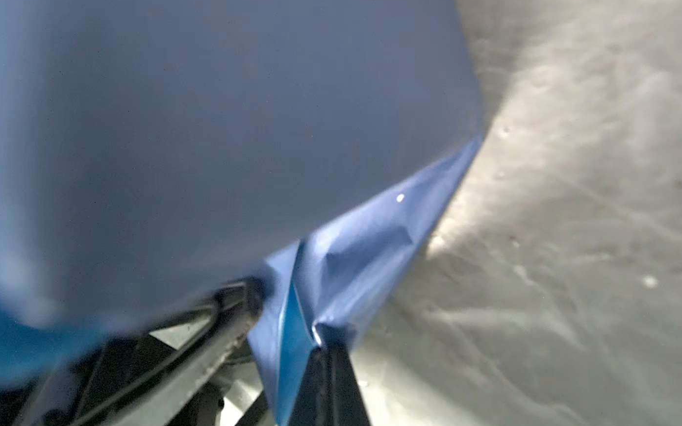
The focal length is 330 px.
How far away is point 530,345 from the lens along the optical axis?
8.3 centimetres

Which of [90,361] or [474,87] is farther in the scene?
[90,361]

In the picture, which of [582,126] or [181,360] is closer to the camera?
[582,126]

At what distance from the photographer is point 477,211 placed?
80 mm

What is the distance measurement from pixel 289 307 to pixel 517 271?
0.209 feet

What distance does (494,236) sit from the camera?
80 mm

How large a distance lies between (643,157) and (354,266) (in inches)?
2.60

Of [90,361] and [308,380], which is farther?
[90,361]

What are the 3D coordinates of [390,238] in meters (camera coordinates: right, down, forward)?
(0.013, 0.006, 0.092)

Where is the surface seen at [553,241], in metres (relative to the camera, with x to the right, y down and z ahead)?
(0.045, 0.005, 0.073)

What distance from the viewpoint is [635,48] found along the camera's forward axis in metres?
0.056

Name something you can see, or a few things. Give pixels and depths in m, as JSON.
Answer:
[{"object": "grey table", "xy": [598, 196], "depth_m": 0.066}]

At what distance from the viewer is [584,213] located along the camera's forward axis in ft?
0.223

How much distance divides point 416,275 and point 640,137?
0.184 ft

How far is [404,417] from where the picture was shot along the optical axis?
0.114m

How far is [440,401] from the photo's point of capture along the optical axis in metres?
0.104

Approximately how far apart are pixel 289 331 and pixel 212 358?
2.5 cm

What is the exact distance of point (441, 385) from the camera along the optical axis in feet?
0.334
